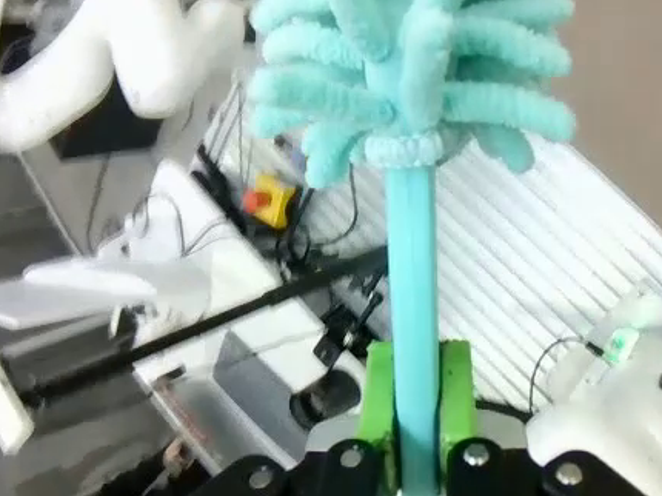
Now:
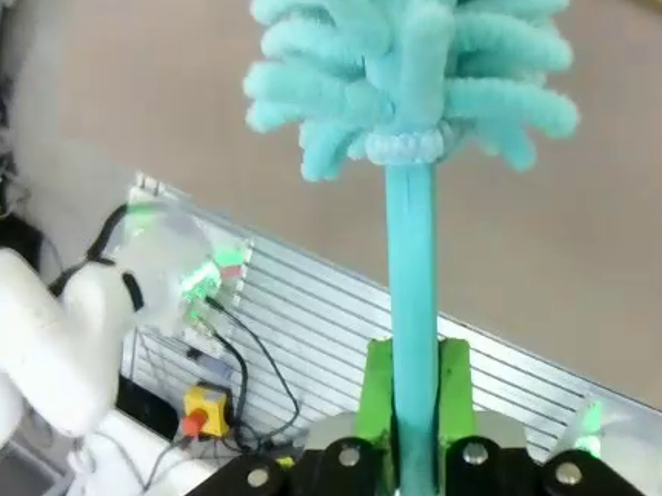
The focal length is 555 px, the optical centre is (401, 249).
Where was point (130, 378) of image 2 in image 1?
[215, 157]
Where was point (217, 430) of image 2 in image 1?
[274, 216]
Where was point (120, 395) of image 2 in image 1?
[200, 168]
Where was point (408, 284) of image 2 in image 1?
moved
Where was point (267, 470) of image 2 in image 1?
on the gripper
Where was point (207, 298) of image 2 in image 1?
hidden
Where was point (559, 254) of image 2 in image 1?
[643, 73]
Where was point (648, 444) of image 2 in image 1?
out of view
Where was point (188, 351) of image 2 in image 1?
[277, 137]
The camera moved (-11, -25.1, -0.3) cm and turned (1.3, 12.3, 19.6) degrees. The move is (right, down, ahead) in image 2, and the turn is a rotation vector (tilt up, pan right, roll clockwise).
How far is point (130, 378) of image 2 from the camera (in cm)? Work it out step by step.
Same point in image 1: (215, 157)
Lens distortion: too large to triangulate
Depth ≈ 103.0 cm
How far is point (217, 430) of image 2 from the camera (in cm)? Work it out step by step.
Same point in image 1: (274, 216)
Lens distortion: too large to triangulate
Depth ≈ 94.1 cm
